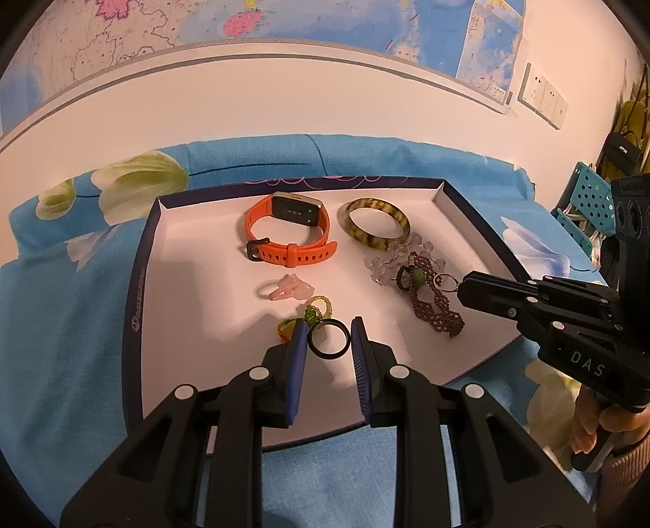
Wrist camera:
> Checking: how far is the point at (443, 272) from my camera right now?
roughly 19.8 centimetres
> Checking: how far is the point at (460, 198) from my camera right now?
roughly 24.0 centimetres
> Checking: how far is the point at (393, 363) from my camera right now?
roughly 8.5 centimetres
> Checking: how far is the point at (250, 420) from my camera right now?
roughly 5.8 centimetres
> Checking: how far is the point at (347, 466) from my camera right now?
roughly 9.7 centimetres
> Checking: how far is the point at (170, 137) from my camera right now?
roughly 20.4 centimetres
